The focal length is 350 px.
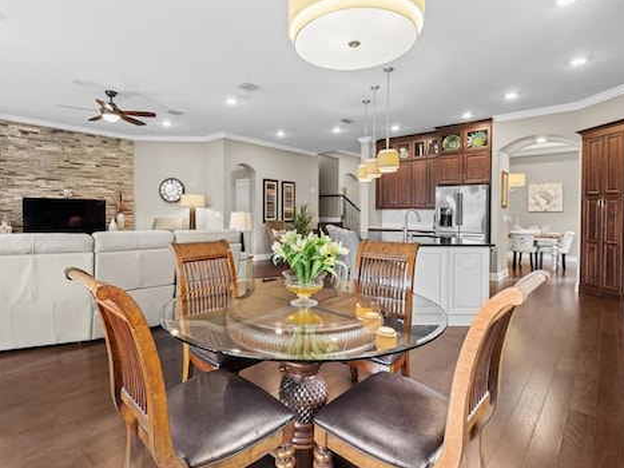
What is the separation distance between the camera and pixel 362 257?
248 centimetres

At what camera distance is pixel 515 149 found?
661cm

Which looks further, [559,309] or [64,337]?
[559,309]

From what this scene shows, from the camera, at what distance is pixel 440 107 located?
5620 millimetres

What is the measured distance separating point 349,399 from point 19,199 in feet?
24.6

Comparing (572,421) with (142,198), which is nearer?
(572,421)

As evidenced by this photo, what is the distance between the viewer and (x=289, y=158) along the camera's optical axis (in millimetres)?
9039

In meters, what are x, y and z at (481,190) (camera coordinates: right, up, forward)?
(2.98, 0.78, 6.36)

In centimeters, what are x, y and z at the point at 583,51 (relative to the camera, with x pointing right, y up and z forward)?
(278, 189, 368)

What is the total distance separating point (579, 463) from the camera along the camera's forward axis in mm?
1820

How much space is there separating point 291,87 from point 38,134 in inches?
206

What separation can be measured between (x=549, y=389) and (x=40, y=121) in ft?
27.5

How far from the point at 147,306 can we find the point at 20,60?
321cm

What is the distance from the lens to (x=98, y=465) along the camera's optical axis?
1668mm

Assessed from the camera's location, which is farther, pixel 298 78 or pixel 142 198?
pixel 142 198

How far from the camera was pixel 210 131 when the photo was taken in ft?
24.0

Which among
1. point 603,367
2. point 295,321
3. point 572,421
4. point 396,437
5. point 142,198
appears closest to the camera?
point 396,437

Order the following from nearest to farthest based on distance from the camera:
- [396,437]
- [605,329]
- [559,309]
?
[396,437]
[605,329]
[559,309]

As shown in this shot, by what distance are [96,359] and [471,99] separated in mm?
5612

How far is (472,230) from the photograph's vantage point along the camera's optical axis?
21.3 ft

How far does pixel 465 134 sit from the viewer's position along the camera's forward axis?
6562 mm

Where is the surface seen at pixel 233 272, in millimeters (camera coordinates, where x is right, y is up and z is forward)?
(-569, -267, 2503)

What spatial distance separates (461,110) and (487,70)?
5.54ft
